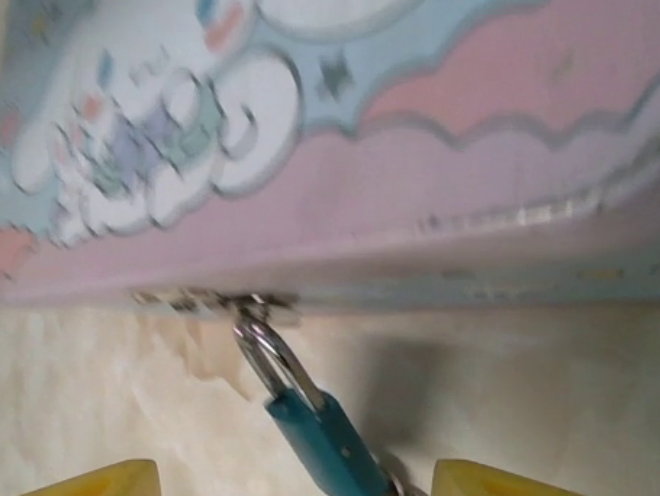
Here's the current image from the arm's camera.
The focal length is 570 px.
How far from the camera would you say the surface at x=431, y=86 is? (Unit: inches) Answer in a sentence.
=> Along the camera's viewing axis, the surface at x=431, y=86 is 2.4 inches out.
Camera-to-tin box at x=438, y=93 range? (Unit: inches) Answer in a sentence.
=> Along the camera's viewing axis, the tin box at x=438, y=93 is 2.4 inches out.
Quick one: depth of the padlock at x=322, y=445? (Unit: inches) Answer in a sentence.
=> In camera coordinates, the padlock at x=322, y=445 has a depth of 4.8 inches.
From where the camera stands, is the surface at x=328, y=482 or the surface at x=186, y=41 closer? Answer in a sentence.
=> Between the surface at x=328, y=482 and the surface at x=186, y=41, the one more in the foreground is the surface at x=186, y=41.
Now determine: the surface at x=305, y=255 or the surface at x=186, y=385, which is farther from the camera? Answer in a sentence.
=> Given the surface at x=305, y=255 and the surface at x=186, y=385, the farther one from the lens is the surface at x=186, y=385.
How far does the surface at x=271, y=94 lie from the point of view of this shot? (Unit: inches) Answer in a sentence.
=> Looking through the camera, the surface at x=271, y=94 is about 3.1 inches away.
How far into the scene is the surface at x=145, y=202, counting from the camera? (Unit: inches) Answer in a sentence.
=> The camera is separated from the surface at x=145, y=202 by 3.8 inches.
